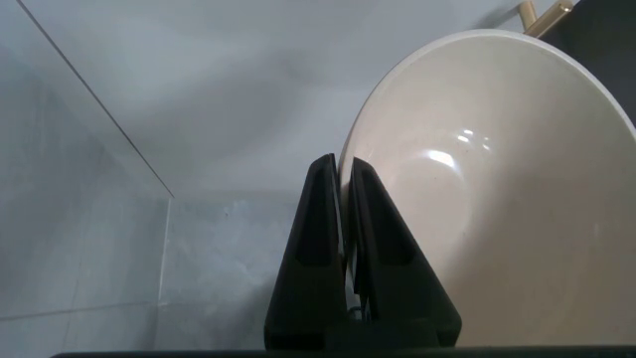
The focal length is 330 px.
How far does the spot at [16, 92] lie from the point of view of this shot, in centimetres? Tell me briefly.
Close to 28.5 centimetres.
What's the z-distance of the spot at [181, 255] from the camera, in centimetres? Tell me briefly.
Somewhere near 74.6 centimetres.
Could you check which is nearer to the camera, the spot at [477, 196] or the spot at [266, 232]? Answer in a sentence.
The spot at [477, 196] is closer to the camera.
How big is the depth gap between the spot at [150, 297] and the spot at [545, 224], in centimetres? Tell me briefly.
About 48.5 centimetres.
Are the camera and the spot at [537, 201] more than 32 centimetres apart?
nope
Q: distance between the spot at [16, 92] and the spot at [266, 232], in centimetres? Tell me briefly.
Best guess: 57.4 centimetres.
